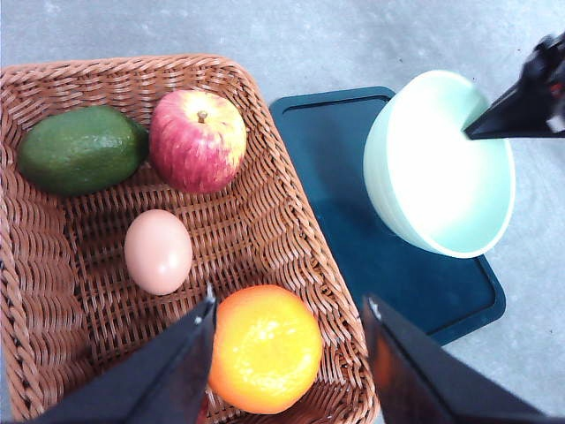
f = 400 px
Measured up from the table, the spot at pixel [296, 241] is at 1.9 in.
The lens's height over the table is 12.4 in.
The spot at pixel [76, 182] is 1.8 in above the table.
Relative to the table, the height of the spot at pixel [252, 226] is 0.6 in.
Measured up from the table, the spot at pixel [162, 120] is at 2.9 in.
